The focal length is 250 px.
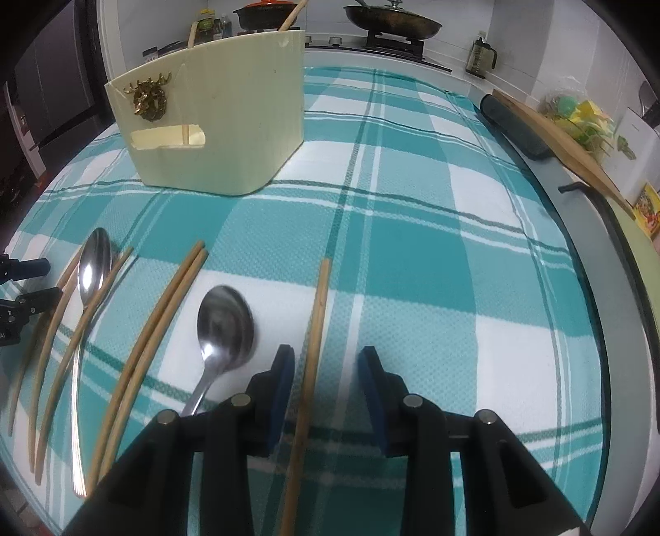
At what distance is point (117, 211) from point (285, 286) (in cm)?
19.7

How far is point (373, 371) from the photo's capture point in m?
0.10

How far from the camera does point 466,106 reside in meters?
0.39

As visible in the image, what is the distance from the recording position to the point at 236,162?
0.513 ft

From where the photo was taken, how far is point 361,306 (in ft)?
0.45

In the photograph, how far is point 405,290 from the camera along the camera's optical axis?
0.14 meters

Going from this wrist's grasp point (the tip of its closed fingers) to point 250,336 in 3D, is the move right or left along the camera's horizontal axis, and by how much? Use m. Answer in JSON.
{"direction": "left", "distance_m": 0.036}

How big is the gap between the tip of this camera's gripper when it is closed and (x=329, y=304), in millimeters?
28

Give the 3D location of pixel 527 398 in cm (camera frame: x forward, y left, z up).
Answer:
(10.7, -12.4, -7.0)

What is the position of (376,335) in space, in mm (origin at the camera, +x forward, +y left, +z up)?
(130, -27, -26)

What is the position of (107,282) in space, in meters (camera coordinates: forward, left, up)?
(0.131, 0.156, 0.002)

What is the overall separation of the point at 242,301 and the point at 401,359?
0.274ft

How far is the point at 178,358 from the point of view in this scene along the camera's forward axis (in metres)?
0.12

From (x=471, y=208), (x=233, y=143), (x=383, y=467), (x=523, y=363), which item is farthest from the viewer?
(x=471, y=208)

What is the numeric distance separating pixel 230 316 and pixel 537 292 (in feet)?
0.70

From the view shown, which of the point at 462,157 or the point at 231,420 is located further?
the point at 462,157

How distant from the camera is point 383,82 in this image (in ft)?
1.32

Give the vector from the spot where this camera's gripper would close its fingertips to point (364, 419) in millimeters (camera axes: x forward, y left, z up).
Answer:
(-22, -17, -27)

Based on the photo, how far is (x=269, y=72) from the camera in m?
0.12

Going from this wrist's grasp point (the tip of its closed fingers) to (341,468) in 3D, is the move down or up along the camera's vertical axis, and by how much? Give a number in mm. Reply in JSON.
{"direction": "down", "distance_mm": 48}

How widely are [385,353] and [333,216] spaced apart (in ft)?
0.33

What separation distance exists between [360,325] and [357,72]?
598 millimetres

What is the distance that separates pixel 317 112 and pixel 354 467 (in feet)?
1.19

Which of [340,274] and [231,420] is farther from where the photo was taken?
[340,274]

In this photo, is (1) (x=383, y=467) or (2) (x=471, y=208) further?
(2) (x=471, y=208)

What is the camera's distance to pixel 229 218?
0.17m

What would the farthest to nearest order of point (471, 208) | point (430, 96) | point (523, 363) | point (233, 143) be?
point (430, 96) → point (471, 208) → point (233, 143) → point (523, 363)
